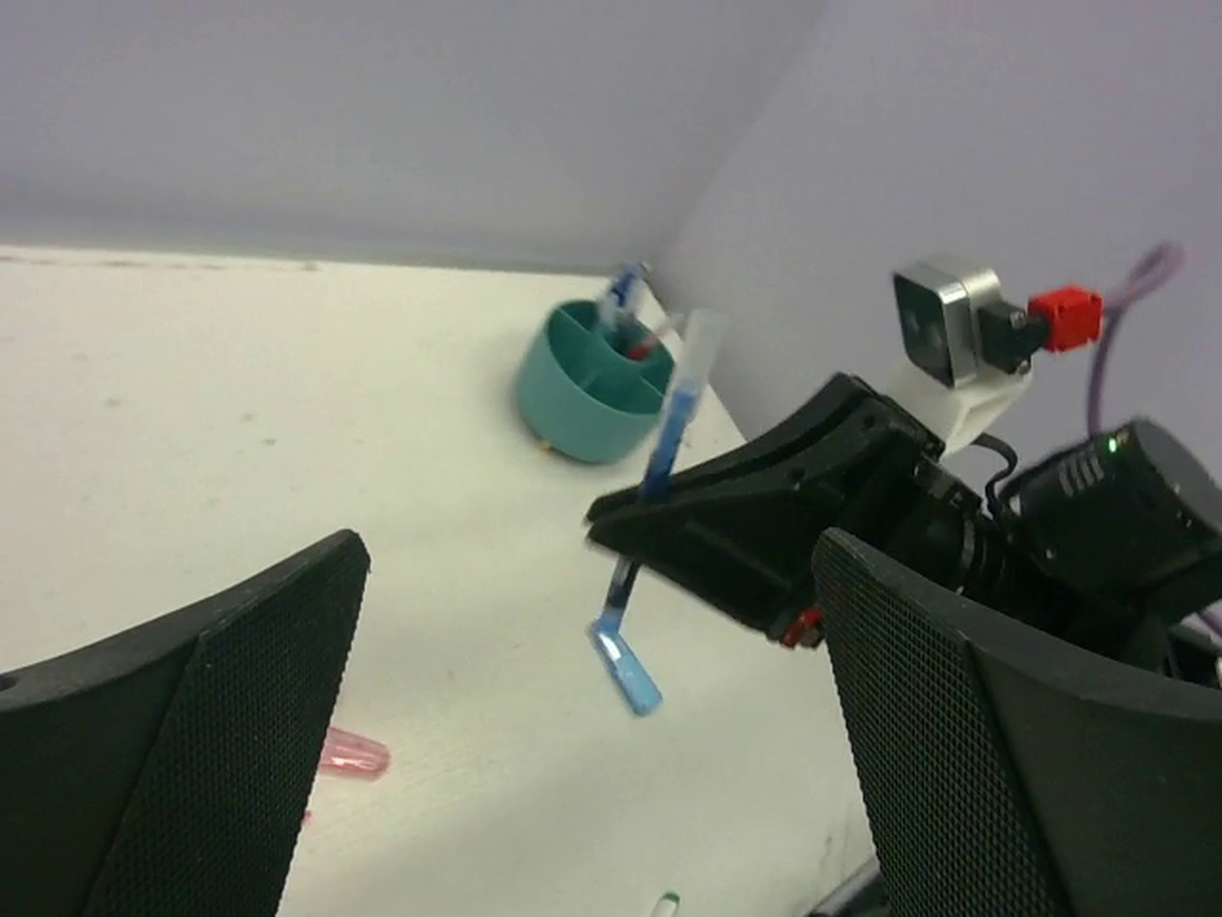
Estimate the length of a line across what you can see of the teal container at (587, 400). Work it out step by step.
True size ≈ 10.9 cm
Edges: (554, 447), (614, 350)
Apparent size = √((614 - 554)² + (447 - 350)²) = 114 px
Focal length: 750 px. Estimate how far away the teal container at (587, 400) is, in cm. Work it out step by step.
Depth = focal length × true size / apparent size = 750 × 10.9 / 114 = 71.7 cm
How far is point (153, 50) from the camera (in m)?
0.544
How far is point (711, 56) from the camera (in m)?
0.793
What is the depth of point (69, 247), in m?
0.606
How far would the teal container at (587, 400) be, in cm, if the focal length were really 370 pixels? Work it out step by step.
Depth = focal length × true size / apparent size = 370 × 10.9 / 114 = 35.4 cm
